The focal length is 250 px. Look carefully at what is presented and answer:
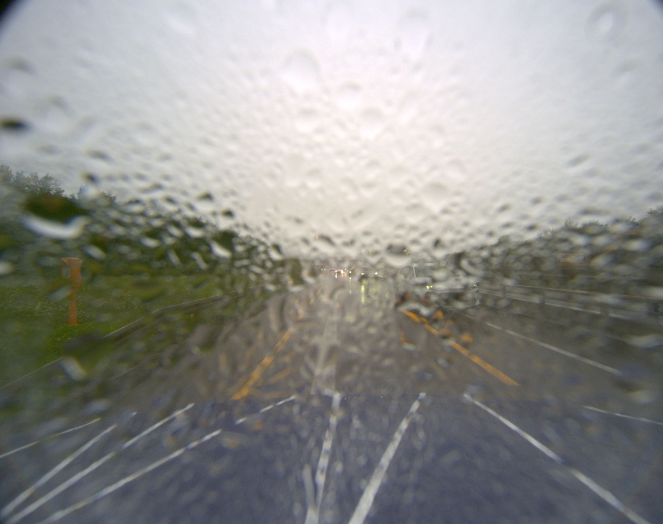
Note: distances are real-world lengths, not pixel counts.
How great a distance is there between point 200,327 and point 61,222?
3997 cm

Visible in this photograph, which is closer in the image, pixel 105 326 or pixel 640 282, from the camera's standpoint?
pixel 105 326

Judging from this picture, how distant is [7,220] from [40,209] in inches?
253

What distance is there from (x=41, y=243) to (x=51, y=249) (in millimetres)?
2634

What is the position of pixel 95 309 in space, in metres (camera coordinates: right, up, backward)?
(-8.74, -1.79, -9.41)

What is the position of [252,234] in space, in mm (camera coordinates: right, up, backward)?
(-20111, 6854, -63796)

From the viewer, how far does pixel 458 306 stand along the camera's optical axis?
7646mm

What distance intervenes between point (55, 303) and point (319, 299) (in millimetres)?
9576

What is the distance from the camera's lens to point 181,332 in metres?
6.24

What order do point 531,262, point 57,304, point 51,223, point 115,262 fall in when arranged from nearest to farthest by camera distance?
1. point 57,304
2. point 51,223
3. point 115,262
4. point 531,262

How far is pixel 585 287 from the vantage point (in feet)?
41.7

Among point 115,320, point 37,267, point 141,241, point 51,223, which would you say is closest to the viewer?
point 115,320

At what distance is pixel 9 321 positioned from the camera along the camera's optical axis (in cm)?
742

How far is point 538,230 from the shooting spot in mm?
45675

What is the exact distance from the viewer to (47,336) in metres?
6.39

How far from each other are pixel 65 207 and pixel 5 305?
34.5 m

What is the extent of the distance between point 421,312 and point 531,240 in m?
52.1

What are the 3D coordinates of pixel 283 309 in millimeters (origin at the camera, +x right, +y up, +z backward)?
(-1915, -1936, -9903)

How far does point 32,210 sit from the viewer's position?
30.2 meters

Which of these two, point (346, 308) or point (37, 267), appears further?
point (37, 267)

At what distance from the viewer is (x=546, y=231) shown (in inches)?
1768

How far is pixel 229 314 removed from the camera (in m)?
8.27

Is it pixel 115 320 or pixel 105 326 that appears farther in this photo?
pixel 115 320
